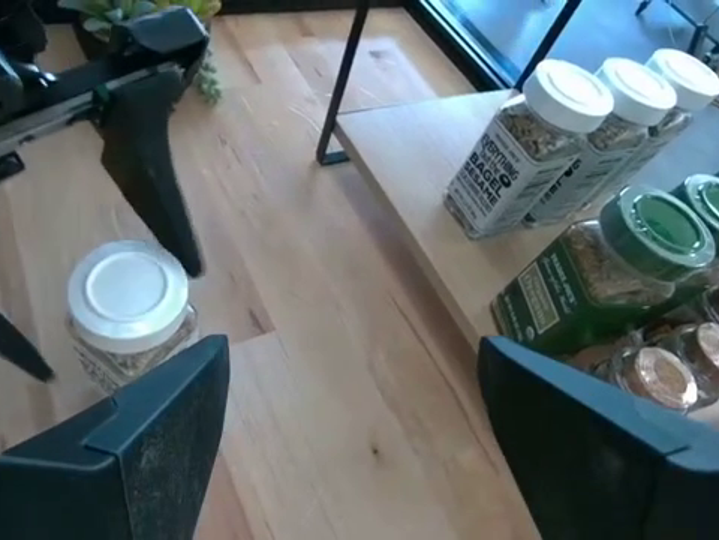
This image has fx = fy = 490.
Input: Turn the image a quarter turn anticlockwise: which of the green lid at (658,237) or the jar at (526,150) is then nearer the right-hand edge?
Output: the green lid
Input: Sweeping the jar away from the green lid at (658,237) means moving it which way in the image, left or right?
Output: left
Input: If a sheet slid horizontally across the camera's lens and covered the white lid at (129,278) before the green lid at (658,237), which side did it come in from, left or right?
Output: left
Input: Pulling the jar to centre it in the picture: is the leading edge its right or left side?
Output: left
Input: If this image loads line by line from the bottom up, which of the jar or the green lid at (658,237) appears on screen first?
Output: the green lid
